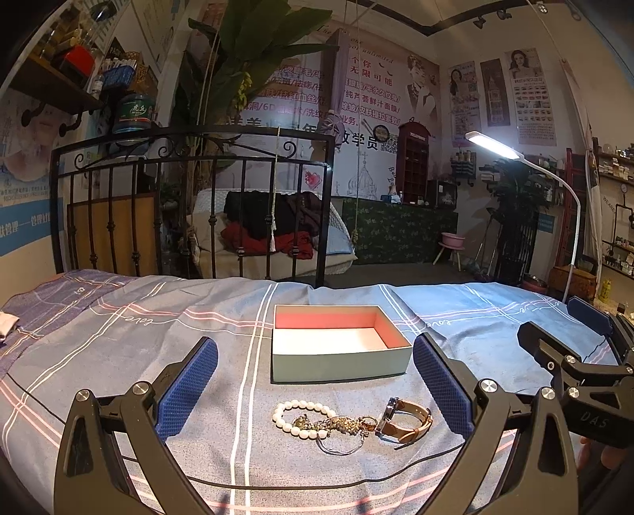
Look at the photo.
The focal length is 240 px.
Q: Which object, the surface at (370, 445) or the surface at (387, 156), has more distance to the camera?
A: The surface at (387, 156).
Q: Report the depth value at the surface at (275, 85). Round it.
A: 7ft.
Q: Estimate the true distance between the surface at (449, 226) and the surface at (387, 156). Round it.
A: 4ft.
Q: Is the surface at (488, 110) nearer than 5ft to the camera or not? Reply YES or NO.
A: NO.
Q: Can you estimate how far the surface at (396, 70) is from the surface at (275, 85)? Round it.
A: 6ft.
